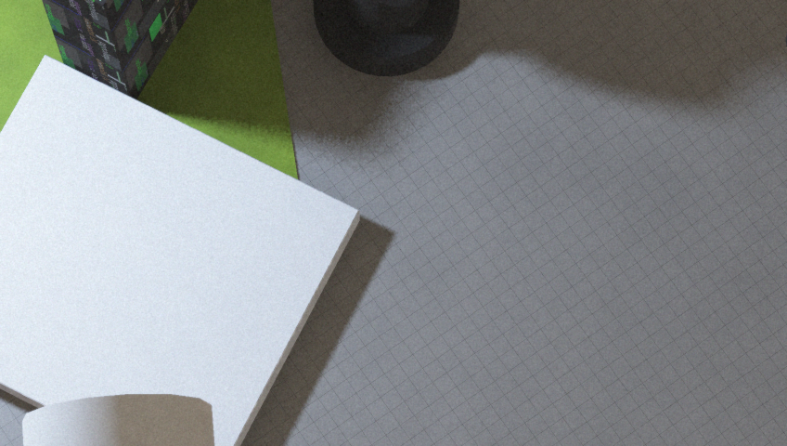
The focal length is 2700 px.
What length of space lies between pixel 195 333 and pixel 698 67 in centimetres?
41.7

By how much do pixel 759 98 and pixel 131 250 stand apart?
0.468 meters

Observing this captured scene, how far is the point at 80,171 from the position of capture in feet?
6.254

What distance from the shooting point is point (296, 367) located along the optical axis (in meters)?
1.906

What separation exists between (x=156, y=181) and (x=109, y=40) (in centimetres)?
13.7

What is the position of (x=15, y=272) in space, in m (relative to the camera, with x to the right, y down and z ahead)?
(-0.265, 0.035, 1.887)

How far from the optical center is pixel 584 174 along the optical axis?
1.944 meters

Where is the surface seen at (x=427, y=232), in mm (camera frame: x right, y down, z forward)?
(24, 7, 1932)

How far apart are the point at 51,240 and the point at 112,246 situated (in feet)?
0.142

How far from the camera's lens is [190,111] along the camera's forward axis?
1.951m

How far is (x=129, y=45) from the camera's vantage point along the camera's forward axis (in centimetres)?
185.2

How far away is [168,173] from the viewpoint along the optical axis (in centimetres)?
190.7

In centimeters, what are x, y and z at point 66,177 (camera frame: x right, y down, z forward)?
(-23.1, -3.2, 190.5)

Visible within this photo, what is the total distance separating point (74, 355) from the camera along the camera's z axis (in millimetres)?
1873

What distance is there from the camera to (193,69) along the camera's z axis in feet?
6.427

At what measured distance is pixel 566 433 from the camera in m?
1.896

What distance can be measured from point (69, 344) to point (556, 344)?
1.126 feet

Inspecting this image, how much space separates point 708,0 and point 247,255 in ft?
1.287
